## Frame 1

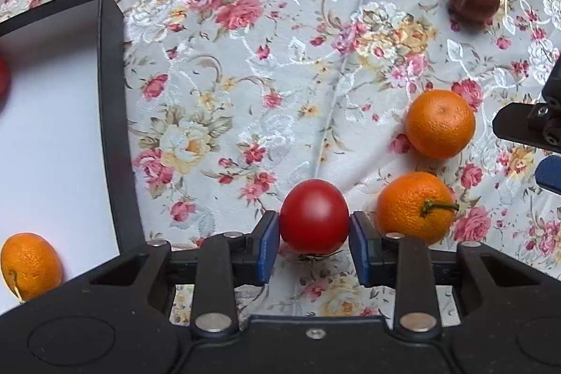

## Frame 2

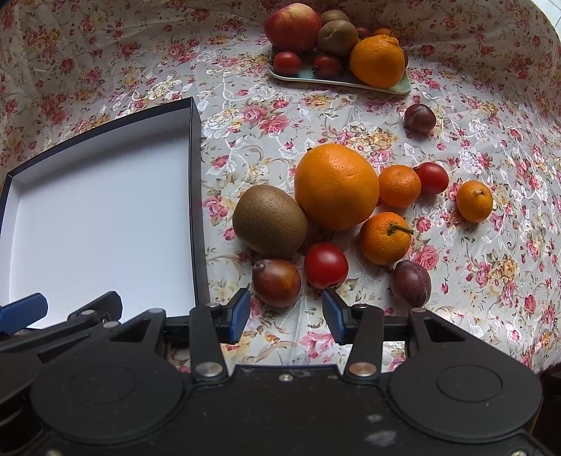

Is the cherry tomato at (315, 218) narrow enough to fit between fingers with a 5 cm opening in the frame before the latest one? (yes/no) yes
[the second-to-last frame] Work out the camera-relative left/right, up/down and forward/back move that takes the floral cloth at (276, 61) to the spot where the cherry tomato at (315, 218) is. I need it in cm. right by 2.4 cm, down by 7.8 cm, back by 7.1 cm
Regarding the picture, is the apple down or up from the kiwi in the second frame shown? up
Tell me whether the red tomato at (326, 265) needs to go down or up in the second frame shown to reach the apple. up
